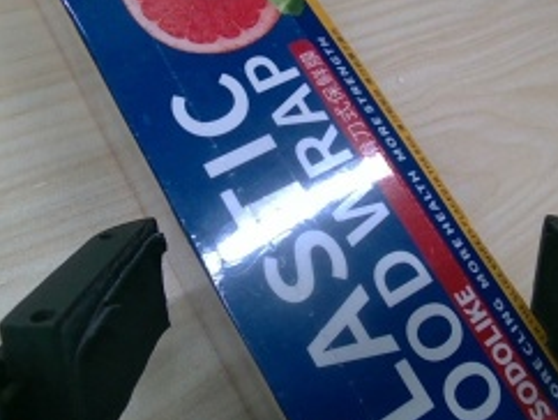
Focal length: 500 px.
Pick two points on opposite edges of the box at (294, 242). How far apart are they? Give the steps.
True size ≈ 4.6 cm
Edges: (219, 294), (423, 154)
Size in the image = sqrt((423 - 219)^2 + (294 - 154)^2) = 247 px
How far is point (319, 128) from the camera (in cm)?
9.4
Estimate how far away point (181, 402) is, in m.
0.121
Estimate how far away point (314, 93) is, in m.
0.096
